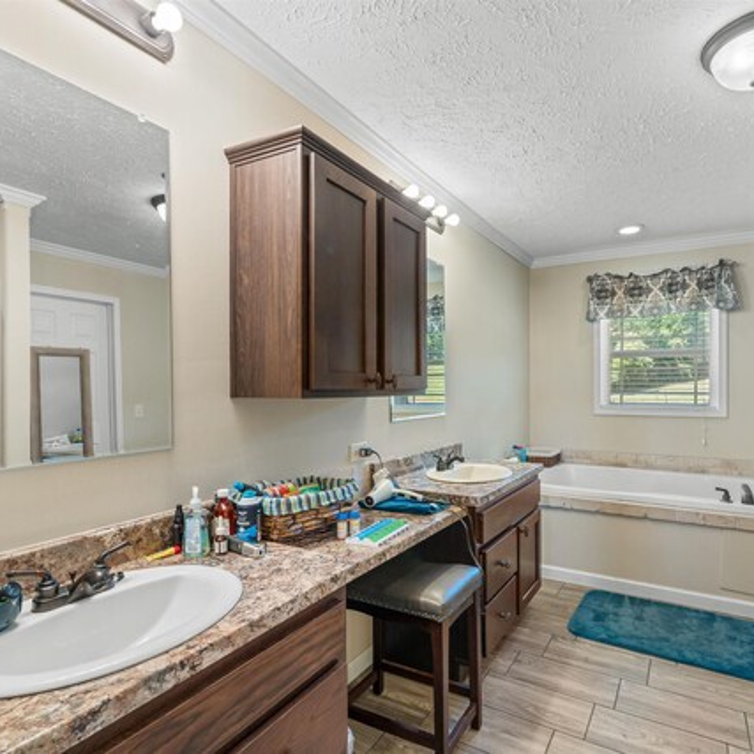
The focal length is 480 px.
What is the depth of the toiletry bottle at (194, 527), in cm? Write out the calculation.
Edges: (196, 485), (193, 559)
True size: about 20.6 cm
Size in the image = sqrt((196 - 193)^2 + (559 - 485)^2) = 74 px
Distance from the camera = focal length * true size / size in the image = 480 * 20.6 / 74 = 133.6 cm
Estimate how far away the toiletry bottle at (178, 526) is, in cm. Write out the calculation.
Edges: (178, 503), (177, 547)
True size: about 12.7 cm
Size in the image = sqrt((178 - 177)^2 + (547 - 503)^2) = 44 px
Distance from the camera = focal length * true size / size in the image = 480 * 12.7 / 44 = 138.5 cm
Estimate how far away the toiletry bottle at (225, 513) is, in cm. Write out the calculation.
Edges: (225, 488), (229, 535)
True size: about 13.8 cm
Size in the image = sqrt((229 - 225)^2 + (535 - 488)^2) = 47 px
Distance from the camera = focal length * true size / size in the image = 480 * 13.8 / 47 = 140.9 cm
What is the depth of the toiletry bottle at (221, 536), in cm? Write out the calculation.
Edges: (220, 516), (220, 555)
True size: about 11.1 cm
Size in the image = 555 - 516 = 39 px
Distance from the camera = focal length * true size / size in the image = 480 * 11.1 / 39 = 136.6 cm
